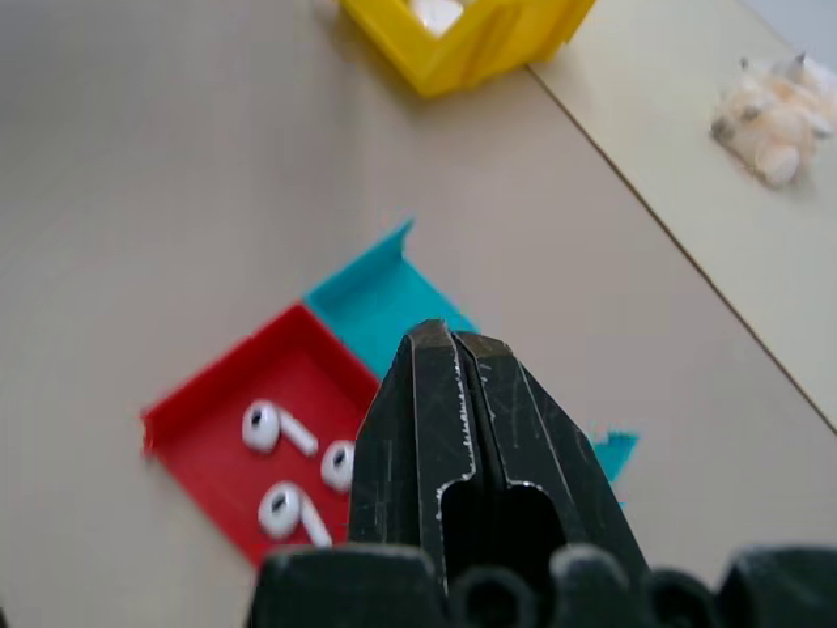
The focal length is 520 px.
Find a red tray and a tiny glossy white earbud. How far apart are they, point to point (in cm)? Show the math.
Red tray: at (292, 365), depth ≈ 21.3 cm
Tiny glossy white earbud: at (338, 458), depth ≈ 20.0 cm
Difference in the image plane ≈ 4.0 cm
Depth difference = 21.3 - 20.0 = 1.3 cm
Total distance = √(difference in the image plane² + depth difference²) = √(4.0² + 1.3²) = 4.2 cm
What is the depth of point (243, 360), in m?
0.191
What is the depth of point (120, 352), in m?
0.201
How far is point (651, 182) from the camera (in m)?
0.364
